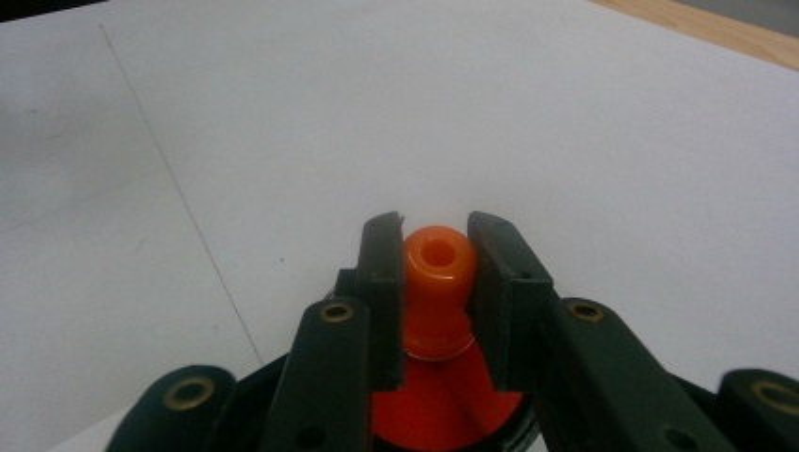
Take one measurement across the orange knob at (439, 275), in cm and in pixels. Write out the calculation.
Physical span ≈ 3.1 cm
Endpoints: (438, 360), (441, 227)
Span in pixels = √((441 - 438)² + (360 - 227)²) = 133 px
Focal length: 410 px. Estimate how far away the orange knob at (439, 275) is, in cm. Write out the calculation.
Distance = focal length · physical span / span in pixels = 410 · 3.1 / 133 = 9.6 cm
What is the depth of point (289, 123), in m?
0.206
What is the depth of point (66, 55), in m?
0.264
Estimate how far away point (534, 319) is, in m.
0.074
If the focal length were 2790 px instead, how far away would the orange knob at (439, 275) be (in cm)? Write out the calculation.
Distance = focal length · physical span / span in pixels = 2790 · 3.1 / 133 = 65.0 cm
